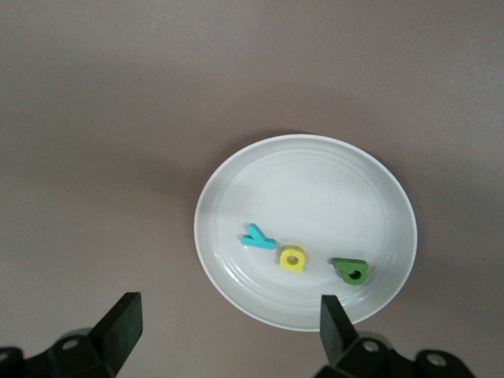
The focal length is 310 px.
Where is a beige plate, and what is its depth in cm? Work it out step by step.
Position in the image: (331, 169)
Endpoints: (194, 233), (416, 233)
Size in the image = 416 - 194 = 222 px
Real size ≈ 19.7 cm
Distance from the camera = focal length × real size / size in the image = 310 × 19.7 / 222 = 27.5 cm
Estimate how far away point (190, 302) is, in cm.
35.5
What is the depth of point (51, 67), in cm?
29.2
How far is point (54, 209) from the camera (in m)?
0.349
